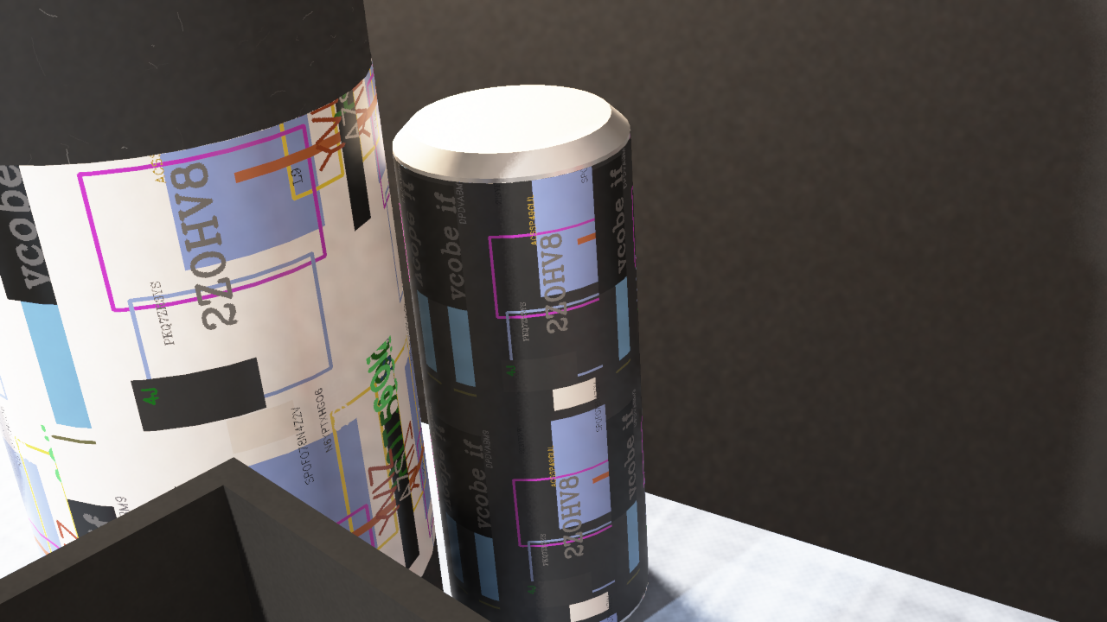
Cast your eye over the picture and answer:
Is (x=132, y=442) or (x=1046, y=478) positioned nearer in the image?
(x=132, y=442)

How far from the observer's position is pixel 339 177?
0.24 m

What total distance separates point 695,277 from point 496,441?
279 mm

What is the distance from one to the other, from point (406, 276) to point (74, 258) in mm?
438

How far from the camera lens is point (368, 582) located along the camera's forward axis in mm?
165

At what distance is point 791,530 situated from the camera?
58.9 centimetres

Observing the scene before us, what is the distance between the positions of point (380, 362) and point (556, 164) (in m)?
0.05

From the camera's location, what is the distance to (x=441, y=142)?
0.27 meters

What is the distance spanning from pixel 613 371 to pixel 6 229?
133 mm

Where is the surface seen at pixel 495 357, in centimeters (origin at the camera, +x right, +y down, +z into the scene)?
(-1.3, 1.0, 28.1)

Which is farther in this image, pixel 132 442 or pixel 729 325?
pixel 729 325

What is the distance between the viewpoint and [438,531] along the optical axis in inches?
14.59

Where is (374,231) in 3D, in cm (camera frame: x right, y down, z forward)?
(-3.5, -1.6, 25.2)

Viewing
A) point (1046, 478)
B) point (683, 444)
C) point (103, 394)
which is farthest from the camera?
point (683, 444)

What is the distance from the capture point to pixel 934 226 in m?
0.48

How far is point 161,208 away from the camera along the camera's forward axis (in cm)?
21.7

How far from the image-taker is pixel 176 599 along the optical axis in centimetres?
18.7

